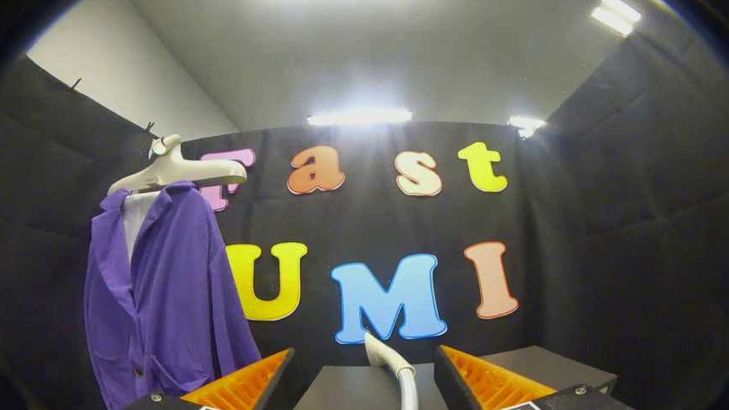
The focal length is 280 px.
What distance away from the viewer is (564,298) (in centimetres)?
67.3

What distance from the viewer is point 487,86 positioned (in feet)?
8.394

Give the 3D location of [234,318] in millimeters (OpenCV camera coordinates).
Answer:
(-205, 196, 363)

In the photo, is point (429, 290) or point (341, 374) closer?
point (341, 374)

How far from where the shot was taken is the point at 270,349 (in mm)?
741

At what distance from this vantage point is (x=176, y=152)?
487 mm

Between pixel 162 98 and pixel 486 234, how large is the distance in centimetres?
259.0

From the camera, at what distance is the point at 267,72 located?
2416 millimetres

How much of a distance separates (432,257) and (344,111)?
2862 millimetres

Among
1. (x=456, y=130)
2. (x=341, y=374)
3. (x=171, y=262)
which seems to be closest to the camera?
(x=171, y=262)

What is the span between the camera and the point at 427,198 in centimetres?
98.2

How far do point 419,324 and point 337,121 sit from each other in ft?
3.478

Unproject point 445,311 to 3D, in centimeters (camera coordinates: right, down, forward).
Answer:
(25.4, 37.2, 77.3)

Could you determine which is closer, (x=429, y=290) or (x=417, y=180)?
(x=429, y=290)

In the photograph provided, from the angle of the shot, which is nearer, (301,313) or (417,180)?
(301,313)

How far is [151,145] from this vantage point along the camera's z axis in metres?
1.173

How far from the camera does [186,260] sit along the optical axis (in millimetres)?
353

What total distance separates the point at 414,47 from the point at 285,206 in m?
2.126

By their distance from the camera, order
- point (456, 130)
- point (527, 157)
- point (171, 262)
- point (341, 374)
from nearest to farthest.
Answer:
point (171, 262), point (341, 374), point (527, 157), point (456, 130)

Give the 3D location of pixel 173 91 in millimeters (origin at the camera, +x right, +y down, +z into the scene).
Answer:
(-1727, -1261, 1885)

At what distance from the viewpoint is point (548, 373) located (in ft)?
1.083

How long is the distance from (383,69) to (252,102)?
158.6 centimetres

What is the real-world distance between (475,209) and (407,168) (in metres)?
0.316
